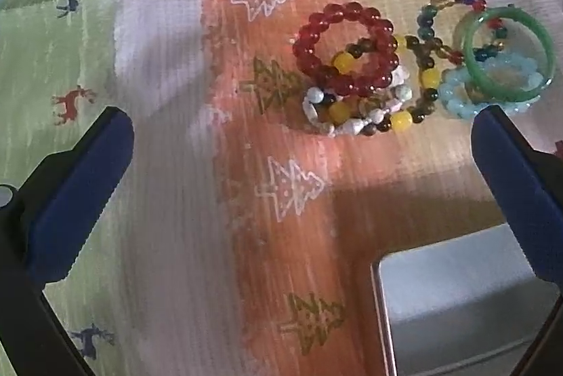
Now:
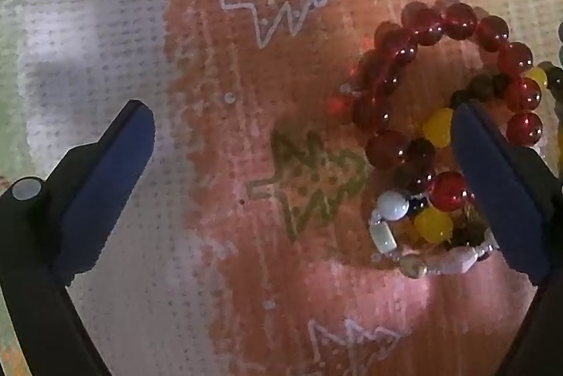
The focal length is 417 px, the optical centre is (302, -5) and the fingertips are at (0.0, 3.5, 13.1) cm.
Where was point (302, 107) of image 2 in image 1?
[269, 48]
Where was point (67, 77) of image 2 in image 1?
[145, 31]
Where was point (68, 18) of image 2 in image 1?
[149, 2]
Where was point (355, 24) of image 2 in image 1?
[298, 12]
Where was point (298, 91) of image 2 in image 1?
[268, 41]
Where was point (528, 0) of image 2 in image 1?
[397, 2]
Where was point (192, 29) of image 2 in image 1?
[215, 11]
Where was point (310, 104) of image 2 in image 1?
[274, 47]
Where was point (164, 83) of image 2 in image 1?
[199, 36]
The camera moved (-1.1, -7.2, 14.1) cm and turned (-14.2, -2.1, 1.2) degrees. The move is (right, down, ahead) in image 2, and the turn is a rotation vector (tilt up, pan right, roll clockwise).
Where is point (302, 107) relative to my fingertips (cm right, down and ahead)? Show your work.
In image 1: (269, 48)
Lens distortion: small
With the camera's turn undone = (269, 48) rotated by (14.2, 2.1, -1.2) degrees = (284, -55)
Disparity in y = -55 - 107 = -162 px
Pixels from centre = -55 - (-5) = -50 px
Depth = (focal length * move down - pixels from centre * move ahead) / disparity = (417 * (-7.2) - (-50) * 14.1) / (-162) = (-3002.4 - (-705)) / (-162) = -2297.4 / (-162) = 14.2 cm
Right of the camera = (x - centre x) * depth / focal length = (302 - 302) * 14.2 / 417 = 0.0 cm
Down from the camera = (y - centre y) * depth / focal length = (107 - (-5)) * 14.2 / 417 = 3.8 cm
Offset = (right, down, depth) - fingertips = (0.0, 3.8, 14.2) - (0.0, 3.5, 13.1) = (0.0, 0.3, 1.1) cm
If I closed now, would that point be between the fingertips? maybe
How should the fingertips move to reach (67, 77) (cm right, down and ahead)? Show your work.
In image 1: (145, 31)
Lens distortion: significant, but it mostly cancels in the depth
With the camera's turn undone = (145, 31) rotated by (14.2, 2.1, -1.2) degrees = (161, -70)
Disparity in y = -70 - 77 = -147 px
Pixels from centre = -70 - (-5) = -65 px
Depth = (focal length * move down - pixels from centre * move ahead) / disparity = (417 * (-7.2) - (-65) * 14.1) / (-147) = (-3002.4 - (-916.5)) / (-147) = -2085.9 / (-147) = 14.2 cm
Right of the camera ~ -9.2 cm
Down from the camera ~ 3.1 cm
Offset = (right, down, depth) - fingertips = (-9.2, 3.1, 14.2) - (0.0, 3.5, 13.1) = (-9.2, -0.4, 1.1) cm
If I closed now, would that point be between the fingertips? no
